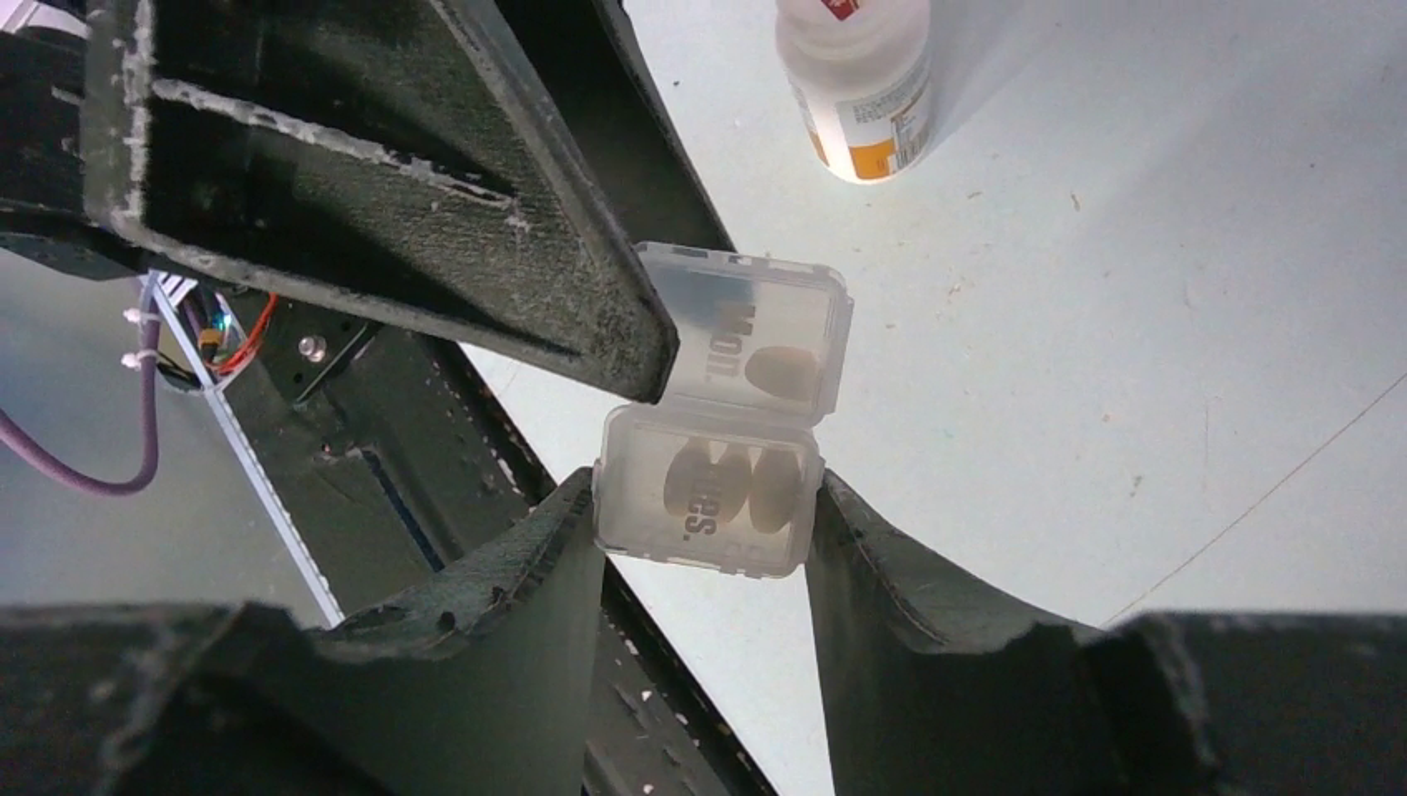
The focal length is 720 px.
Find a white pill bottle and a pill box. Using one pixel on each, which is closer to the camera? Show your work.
White pill bottle: pixel (851, 42), depth ≈ 21.3 cm
Pill box: pixel (710, 465), depth ≈ 12.6 cm
Depths: 12.6 < 21.3
Answer: pill box
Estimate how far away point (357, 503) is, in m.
0.364
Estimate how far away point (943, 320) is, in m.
0.286
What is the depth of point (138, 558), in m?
0.415
